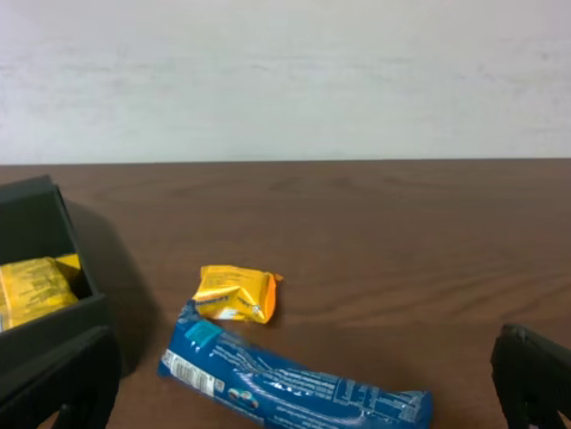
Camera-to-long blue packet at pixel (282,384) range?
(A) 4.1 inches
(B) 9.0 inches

B

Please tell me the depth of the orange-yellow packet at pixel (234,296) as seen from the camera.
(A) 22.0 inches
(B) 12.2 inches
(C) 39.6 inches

B

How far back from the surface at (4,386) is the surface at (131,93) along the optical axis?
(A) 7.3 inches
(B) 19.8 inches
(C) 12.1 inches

B

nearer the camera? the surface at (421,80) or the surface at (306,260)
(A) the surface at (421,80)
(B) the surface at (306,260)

B

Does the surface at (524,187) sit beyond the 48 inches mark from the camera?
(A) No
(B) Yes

A

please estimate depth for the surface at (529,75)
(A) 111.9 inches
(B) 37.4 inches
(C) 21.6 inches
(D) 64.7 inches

C

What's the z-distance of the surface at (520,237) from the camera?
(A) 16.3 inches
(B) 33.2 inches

A

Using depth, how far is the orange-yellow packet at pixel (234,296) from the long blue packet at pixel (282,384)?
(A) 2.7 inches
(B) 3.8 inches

B

